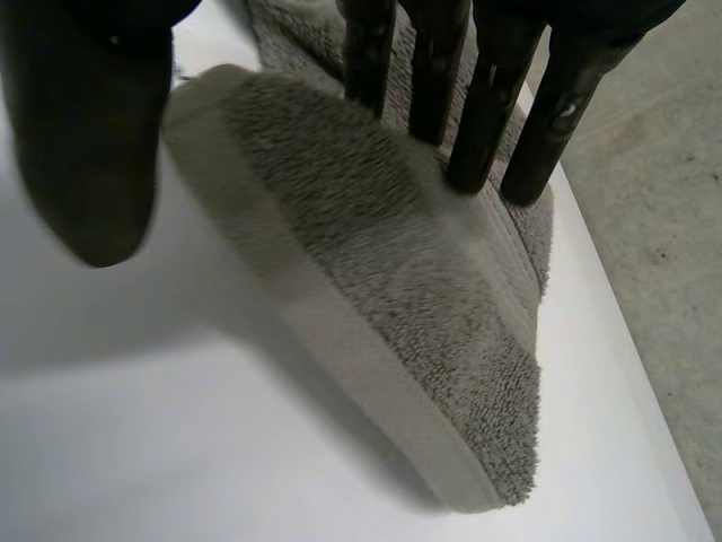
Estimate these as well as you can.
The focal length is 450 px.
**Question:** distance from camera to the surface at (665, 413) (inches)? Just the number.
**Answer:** 24.5

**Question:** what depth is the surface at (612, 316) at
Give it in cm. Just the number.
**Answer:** 60.6

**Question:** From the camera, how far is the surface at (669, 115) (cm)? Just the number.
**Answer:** 61.4

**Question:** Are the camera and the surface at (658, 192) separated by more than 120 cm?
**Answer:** nope

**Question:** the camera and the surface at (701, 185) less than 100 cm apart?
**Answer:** yep

